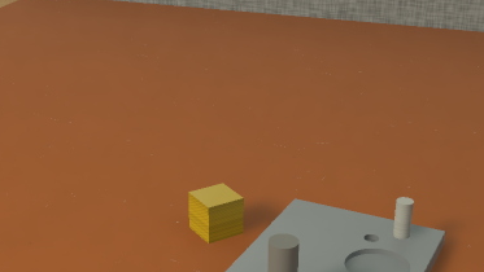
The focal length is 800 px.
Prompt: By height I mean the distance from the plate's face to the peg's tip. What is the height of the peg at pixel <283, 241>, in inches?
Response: 1.7 inches

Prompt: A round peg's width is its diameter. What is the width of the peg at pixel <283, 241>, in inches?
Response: 0.7 inches

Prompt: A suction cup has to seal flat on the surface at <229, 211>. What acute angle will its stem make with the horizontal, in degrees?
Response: 0°

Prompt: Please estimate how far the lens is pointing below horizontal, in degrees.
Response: 22°

